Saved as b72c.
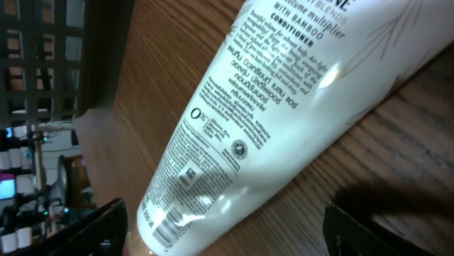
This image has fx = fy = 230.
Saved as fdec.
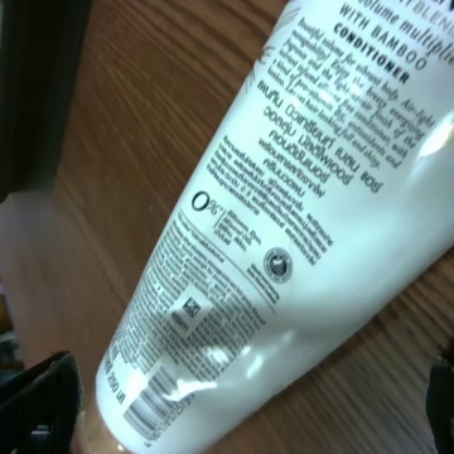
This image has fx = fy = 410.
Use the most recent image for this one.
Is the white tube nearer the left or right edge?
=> right
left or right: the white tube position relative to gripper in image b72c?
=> right
